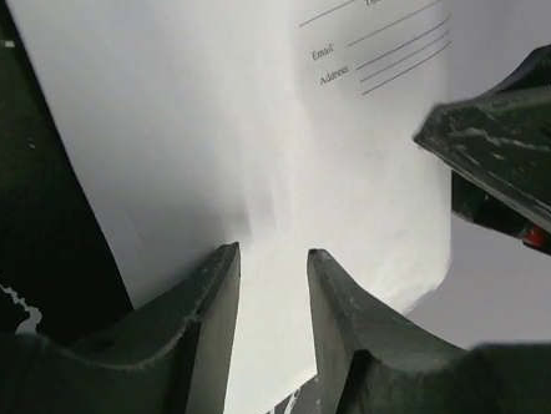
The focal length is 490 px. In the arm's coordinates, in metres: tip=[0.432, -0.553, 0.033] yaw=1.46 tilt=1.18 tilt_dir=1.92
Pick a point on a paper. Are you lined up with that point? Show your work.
Paper: pixel (239, 65)
Spot straight below the gripper: (242, 250)
Error right in the image ≈ 0.001 m
Error up in the image ≈ 0.056 m
Image right, in the arm's axes = (cos(yaw), sin(yaw)) = (cos(1.46), sin(1.46)) = (0.111, 0.994)
Image up, in the arm's axes = (-sin(yaw), cos(yaw)) = (-0.994, 0.111)
Move = error right × image right + error up × image up = 0.001 × (0.111, 0.994) + 0.056 × (-0.994, 0.111) = (-0.056, 0.007) m
Target = tip + move = (0.432, -0.553) + (-0.056, 0.007) = (0.376, -0.546) m
Distance to move = √((-0.056)² + 0.007²) = 0.056 m
Lined up (within 0.02 m)? 0.056 ≥ 0.02, so no
